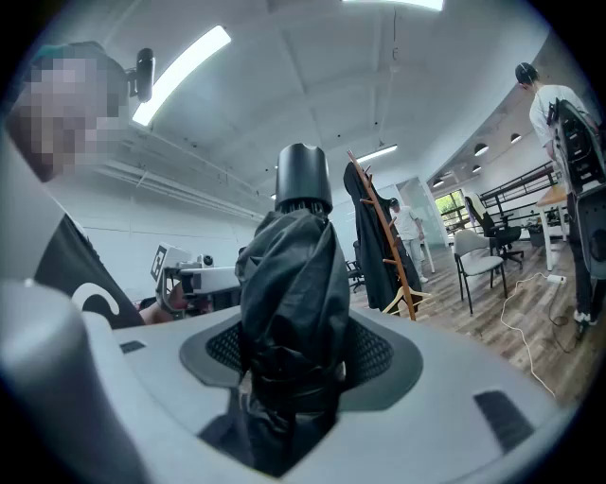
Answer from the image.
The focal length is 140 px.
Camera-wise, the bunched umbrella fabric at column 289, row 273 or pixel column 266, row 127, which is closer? bunched umbrella fabric at column 289, row 273
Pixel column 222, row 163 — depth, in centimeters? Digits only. 288.0
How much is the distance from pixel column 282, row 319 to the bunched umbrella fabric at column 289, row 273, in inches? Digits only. 1.1
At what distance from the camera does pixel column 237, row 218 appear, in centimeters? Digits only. 390.4
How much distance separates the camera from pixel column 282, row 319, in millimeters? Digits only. 73
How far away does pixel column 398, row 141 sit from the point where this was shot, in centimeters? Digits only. 321.9
